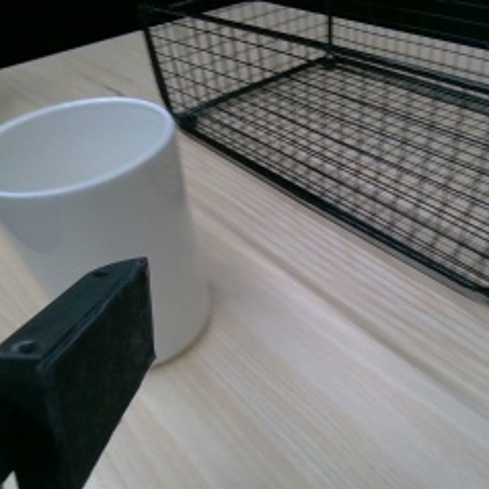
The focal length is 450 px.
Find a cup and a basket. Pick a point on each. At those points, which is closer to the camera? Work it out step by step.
Cup: pixel (72, 171), depth ≈ 19.5 cm
Basket: pixel (465, 122), depth ≈ 36.6 cm
Compare the depths: 19.5 < 36.6
Closer: cup
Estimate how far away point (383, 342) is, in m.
0.212
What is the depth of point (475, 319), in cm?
21.8
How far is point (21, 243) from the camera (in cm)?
15.1
